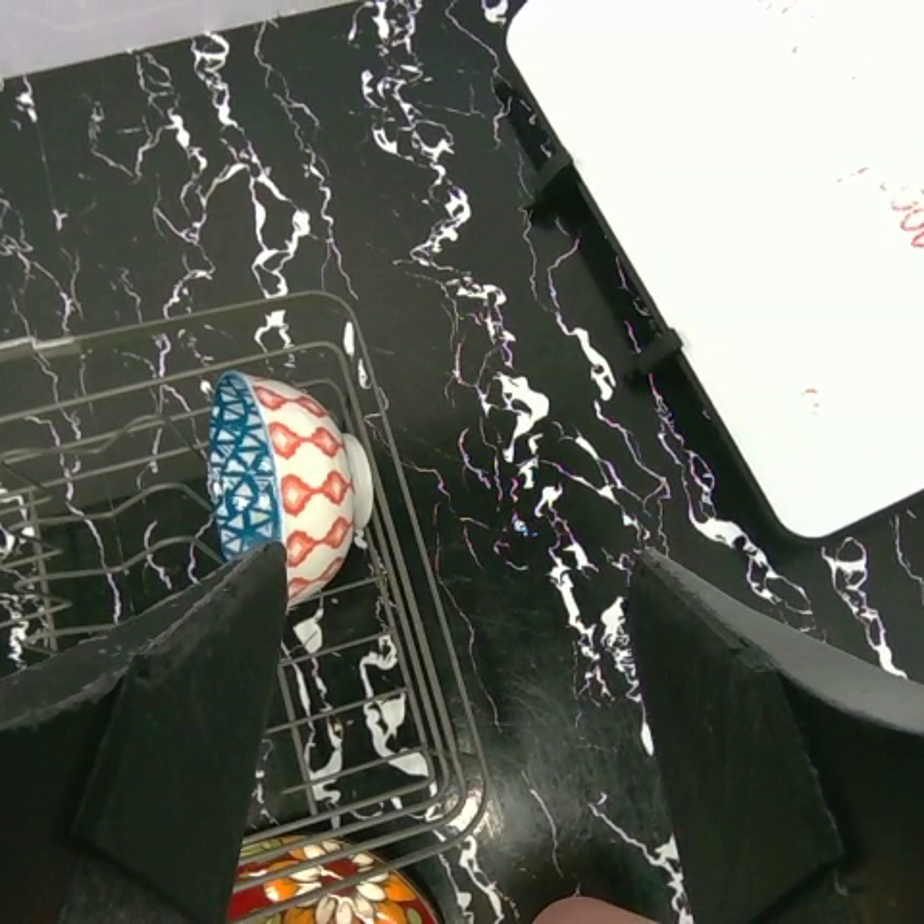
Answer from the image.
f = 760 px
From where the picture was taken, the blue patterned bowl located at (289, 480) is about 31 cm away.
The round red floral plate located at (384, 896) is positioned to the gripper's left.
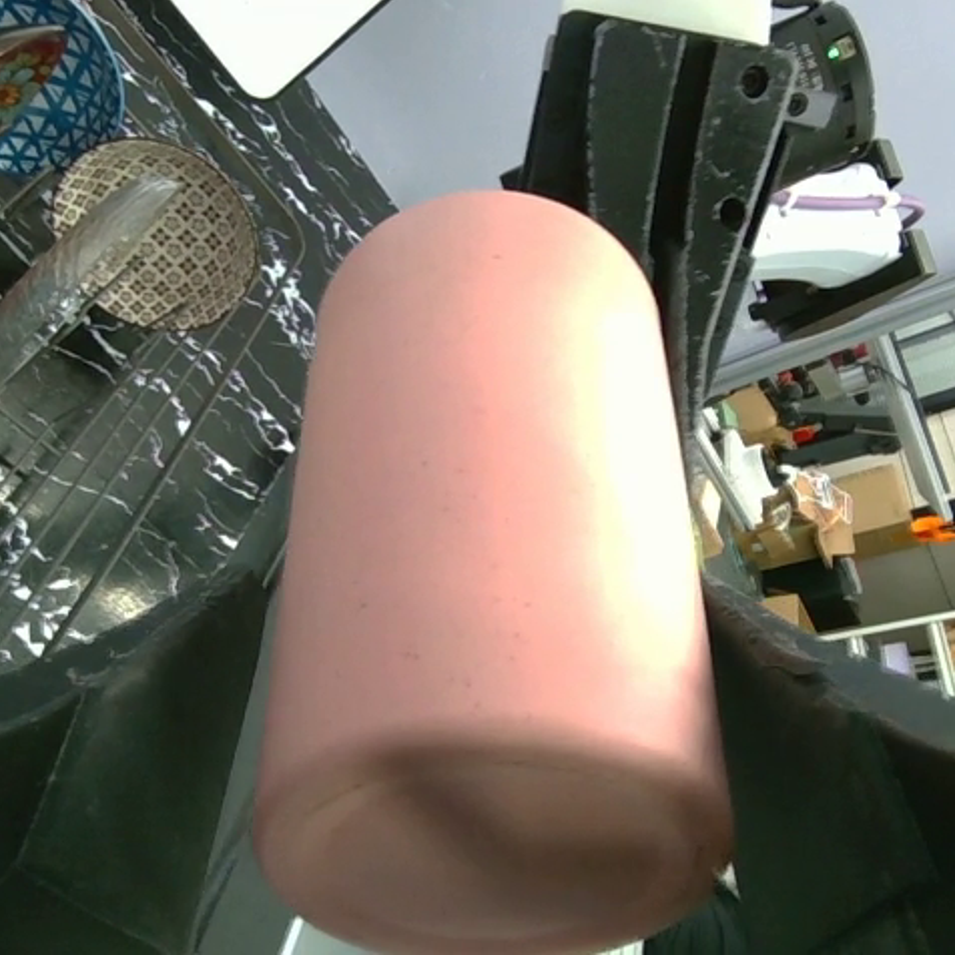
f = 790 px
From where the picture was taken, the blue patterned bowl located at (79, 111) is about 45 cm away.
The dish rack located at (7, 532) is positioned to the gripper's left.
